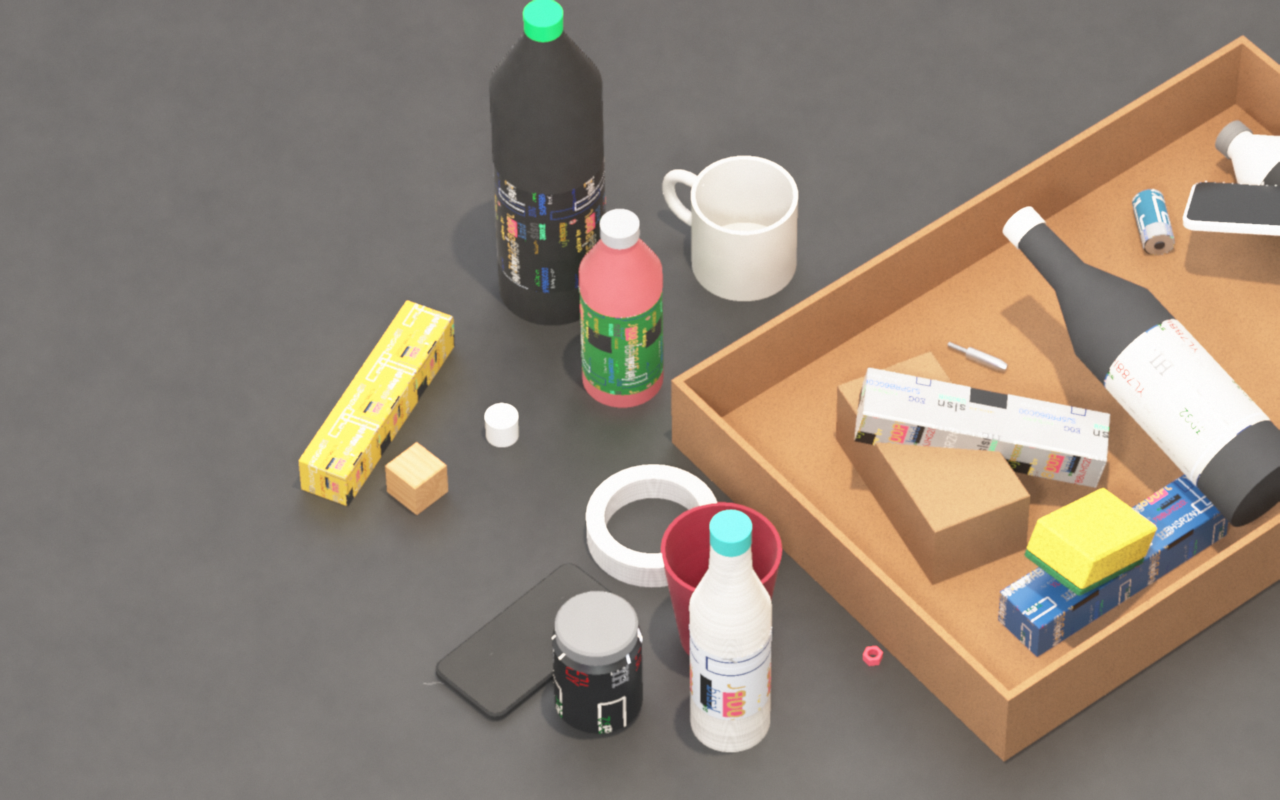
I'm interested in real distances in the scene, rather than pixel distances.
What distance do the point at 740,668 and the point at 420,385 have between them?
0.440m

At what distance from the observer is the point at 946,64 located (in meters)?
4.324

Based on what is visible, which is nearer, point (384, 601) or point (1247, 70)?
point (384, 601)

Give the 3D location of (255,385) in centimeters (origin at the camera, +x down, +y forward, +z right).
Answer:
(-1.2, 410.1, -30.6)

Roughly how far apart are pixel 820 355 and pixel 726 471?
0.160 metres

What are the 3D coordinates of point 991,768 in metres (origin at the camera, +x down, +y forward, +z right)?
(0.275, 3.846, 0.263)

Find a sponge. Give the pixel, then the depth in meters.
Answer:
(1090, 541), 3.860 meters

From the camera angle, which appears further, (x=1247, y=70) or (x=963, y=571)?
(x=1247, y=70)

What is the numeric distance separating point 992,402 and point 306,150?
25.96 inches

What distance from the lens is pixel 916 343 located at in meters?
4.118

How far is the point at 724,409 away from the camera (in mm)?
4065

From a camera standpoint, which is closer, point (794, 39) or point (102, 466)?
point (102, 466)

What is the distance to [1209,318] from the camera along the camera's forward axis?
13.555ft

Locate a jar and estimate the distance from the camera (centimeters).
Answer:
(597, 662), 380.3 centimeters

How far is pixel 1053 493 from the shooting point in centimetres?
401.5

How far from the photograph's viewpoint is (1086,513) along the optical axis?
12.760 feet

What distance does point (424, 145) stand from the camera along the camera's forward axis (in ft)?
14.010

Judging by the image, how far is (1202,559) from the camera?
156.31 inches

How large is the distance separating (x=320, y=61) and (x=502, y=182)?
358mm
